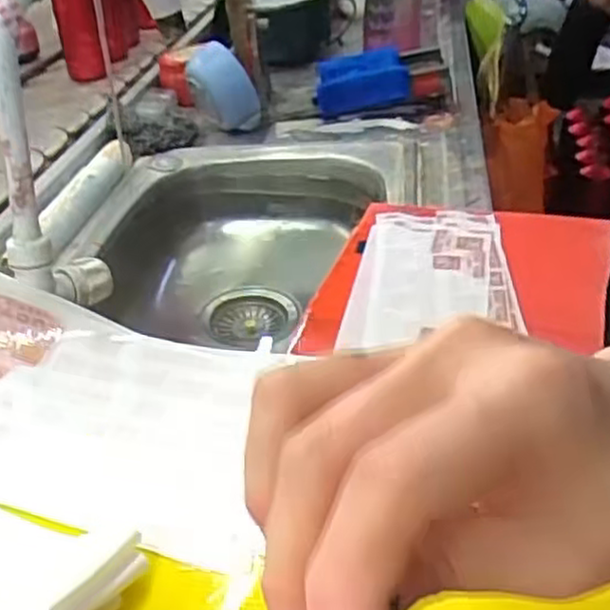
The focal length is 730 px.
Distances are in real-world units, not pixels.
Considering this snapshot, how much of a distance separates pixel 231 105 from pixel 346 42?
47.2 cm

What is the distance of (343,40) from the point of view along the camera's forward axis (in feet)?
4.50

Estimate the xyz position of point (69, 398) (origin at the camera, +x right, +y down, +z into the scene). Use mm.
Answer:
(-174, 69, 518)

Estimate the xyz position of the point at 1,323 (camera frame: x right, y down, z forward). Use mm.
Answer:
(-243, 14, 558)

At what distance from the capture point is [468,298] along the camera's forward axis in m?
0.60

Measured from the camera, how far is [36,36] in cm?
121.4

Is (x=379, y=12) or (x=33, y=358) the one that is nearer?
(x=33, y=358)

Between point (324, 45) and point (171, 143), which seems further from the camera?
point (324, 45)

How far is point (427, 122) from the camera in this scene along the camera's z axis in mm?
989

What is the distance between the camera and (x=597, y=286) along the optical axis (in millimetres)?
604

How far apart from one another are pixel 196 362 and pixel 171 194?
41.1 cm

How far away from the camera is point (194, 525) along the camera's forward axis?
0.41m

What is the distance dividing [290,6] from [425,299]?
2.567 feet

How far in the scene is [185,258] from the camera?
2.660 ft

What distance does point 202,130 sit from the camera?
3.385ft

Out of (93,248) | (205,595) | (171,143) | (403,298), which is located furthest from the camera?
(171,143)

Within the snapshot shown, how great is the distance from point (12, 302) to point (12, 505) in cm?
18.0

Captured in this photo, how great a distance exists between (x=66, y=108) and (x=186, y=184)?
0.26m

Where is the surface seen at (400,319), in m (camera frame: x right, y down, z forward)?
(0.072, 0.012, 0.571)

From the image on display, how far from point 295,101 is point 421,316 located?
1.929 ft

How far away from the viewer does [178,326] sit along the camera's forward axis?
701 millimetres

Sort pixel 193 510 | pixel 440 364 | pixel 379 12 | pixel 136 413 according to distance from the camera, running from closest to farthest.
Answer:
pixel 440 364, pixel 193 510, pixel 136 413, pixel 379 12

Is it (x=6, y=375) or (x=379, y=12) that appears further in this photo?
(x=379, y=12)
